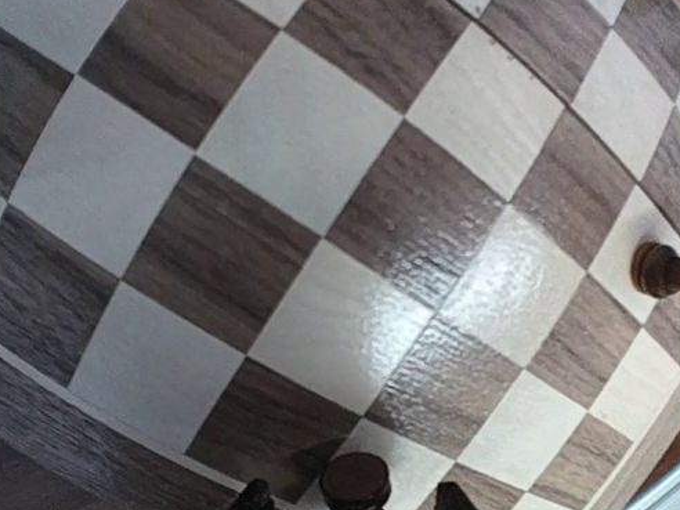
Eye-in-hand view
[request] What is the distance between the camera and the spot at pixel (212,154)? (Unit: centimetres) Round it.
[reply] It's roughly 9 cm from the lens.
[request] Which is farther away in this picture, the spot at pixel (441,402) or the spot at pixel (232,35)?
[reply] The spot at pixel (441,402) is further away.
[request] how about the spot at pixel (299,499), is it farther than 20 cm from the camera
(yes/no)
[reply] no
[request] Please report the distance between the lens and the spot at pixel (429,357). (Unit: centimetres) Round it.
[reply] Roughly 10 cm.
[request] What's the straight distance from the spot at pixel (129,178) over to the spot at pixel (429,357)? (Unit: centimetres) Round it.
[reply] Straight line: 8 cm.
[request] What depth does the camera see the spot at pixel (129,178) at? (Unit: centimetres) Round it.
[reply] Approximately 9 cm.
